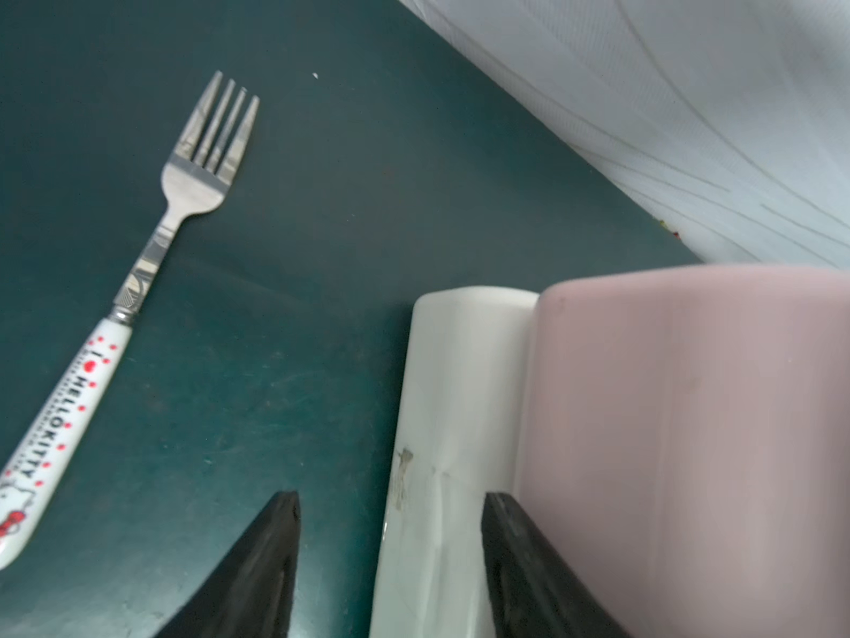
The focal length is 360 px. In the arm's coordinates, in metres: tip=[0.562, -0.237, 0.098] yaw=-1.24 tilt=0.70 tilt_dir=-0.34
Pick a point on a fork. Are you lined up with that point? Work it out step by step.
Fork: at (196, 184)
Where the gripper would land if lowered vertically: (310, 439)
Offset right in the picture ≈ -0.050 m
Offset up in the picture ≈ 0.107 m
Picture right, in the arm's axes = (cos(yaw), sin(yaw)) = (cos(-1.24), sin(-1.24)) = (0.325, -0.946)
Picture up, in the arm's axes = (-sin(yaw), cos(yaw)) = (0.946, 0.325)
Move = offset right · picture right + offset up · picture up = -0.050 · (0.325, -0.946) + 0.107 · (0.946, 0.325) = (0.085, 0.082) m
New position = tip + move = (0.562, -0.237) + (0.085, 0.082) = (0.647, -0.155) m
Distance to move = √(0.085² + 0.082²) = 0.118 m
Lined up (within 0.02 m)? 0.118 ≥ 0.02, so no
